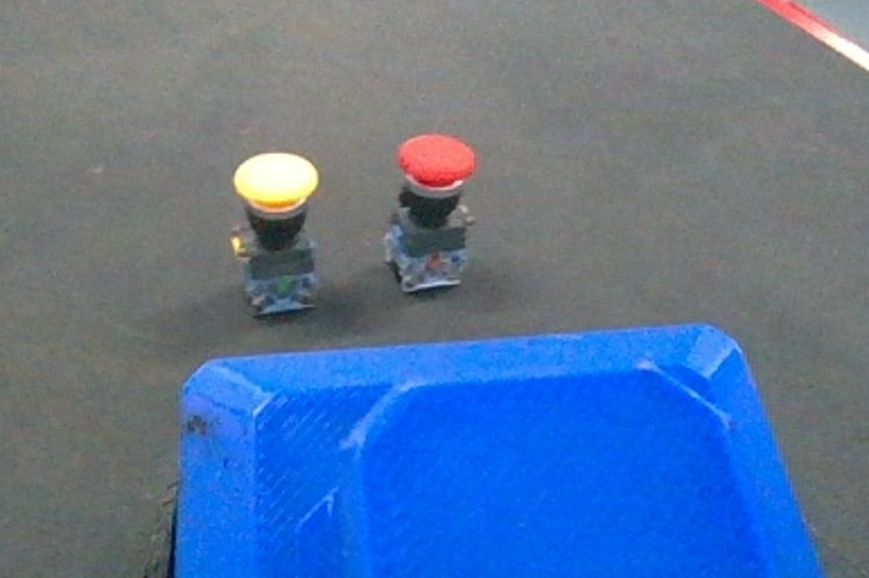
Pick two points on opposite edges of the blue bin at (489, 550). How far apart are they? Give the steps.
Real size ~ 4.7 cm
Endpoints: (177, 550), (813, 550)
Apparent size = 813 - 177 = 636 px
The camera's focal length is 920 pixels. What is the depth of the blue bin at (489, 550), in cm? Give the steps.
Depth = focal length * real size / apparent size = 920 * 4.7 / 636 = 6.8 cm
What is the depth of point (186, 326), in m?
0.461
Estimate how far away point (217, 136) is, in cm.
62.1
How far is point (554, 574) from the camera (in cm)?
6.4
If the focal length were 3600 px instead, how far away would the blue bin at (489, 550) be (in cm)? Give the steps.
Depth = focal length * real size / apparent size = 3600 * 4.7 / 636 = 26.6 cm
